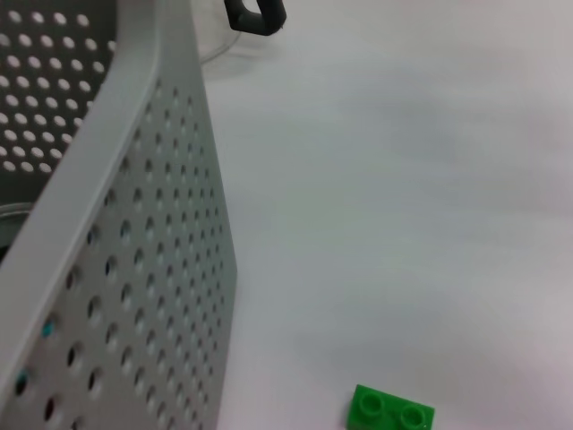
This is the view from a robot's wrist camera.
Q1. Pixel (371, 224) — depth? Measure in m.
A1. approximately 0.285 meters

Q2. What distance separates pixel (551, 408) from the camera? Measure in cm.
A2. approximately 21.4 centimeters

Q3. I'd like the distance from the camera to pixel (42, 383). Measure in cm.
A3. approximately 9.0 centimeters

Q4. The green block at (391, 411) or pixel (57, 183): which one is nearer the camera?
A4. pixel (57, 183)

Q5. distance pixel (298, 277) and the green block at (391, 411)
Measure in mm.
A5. approximately 79 millimeters

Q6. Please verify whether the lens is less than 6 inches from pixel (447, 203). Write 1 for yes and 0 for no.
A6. 0

